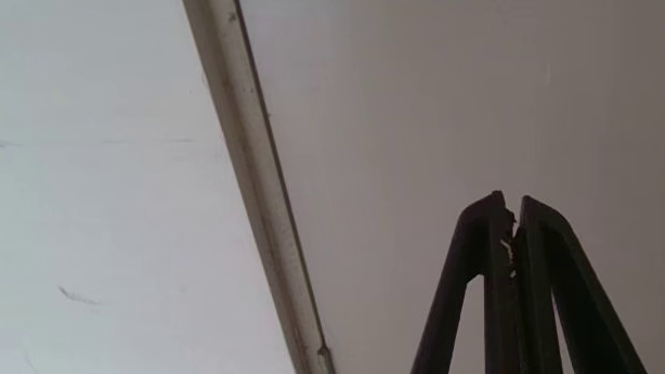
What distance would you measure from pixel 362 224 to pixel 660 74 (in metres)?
0.47

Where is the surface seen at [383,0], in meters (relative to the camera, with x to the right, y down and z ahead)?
(0.064, -0.215, 0.840)

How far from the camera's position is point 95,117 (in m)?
1.00

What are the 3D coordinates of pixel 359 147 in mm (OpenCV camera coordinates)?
(41, -52, 971)

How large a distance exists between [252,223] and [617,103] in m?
0.53

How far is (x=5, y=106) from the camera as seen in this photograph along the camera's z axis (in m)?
1.02

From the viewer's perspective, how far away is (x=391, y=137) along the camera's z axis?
95.2 centimetres

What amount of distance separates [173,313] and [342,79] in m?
0.52

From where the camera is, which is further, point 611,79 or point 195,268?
point 195,268

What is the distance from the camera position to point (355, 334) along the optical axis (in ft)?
3.98

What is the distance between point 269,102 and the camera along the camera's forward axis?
95.5 centimetres

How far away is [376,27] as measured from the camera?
86.2 cm

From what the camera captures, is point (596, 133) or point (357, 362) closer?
point (596, 133)

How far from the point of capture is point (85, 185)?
1.07 m

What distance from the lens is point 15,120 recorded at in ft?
3.38

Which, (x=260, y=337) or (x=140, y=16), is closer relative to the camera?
(x=140, y=16)

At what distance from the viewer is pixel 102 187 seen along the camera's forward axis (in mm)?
1064

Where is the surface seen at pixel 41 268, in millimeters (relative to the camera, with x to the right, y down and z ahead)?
(-448, 132, 1187)

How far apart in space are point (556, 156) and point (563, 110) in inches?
2.89

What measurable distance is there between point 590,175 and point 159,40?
0.58 m

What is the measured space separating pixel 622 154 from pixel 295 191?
1.517 ft
